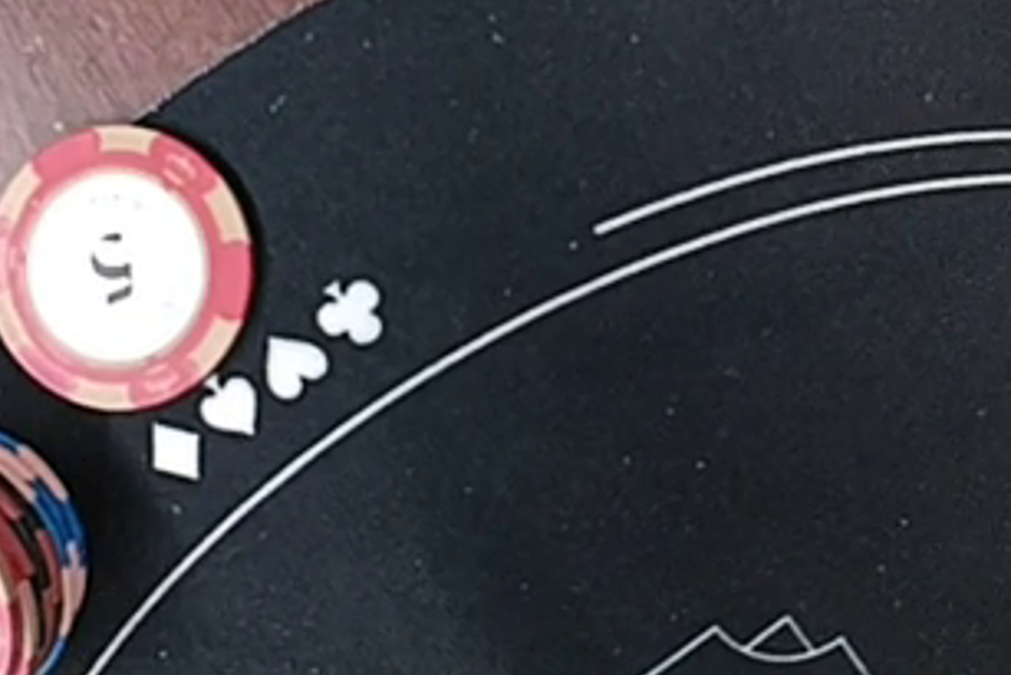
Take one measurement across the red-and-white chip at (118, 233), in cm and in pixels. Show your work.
Physical size ≈ 3.9 cm
Edge pixels: (118, 126), (118, 409)
Apparent size = 409 - 126 = 283 px
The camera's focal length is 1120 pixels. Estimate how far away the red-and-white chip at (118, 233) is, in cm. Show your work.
Depth = focal length * physical size / apparent size = 1120 * 3.9 / 283 = 15.4 cm
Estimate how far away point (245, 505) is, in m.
0.156
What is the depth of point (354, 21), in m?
0.152
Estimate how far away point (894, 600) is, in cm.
15.4
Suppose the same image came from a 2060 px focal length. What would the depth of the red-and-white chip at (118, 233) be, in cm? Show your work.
Depth = focal length * physical size / apparent size = 2060 * 3.9 / 283 = 28.4 cm
